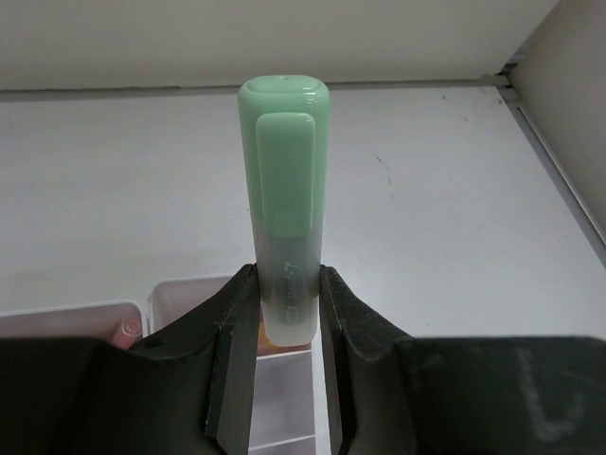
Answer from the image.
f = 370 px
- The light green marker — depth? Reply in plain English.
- 0.090 m or so.
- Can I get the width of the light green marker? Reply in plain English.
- 0.022 m
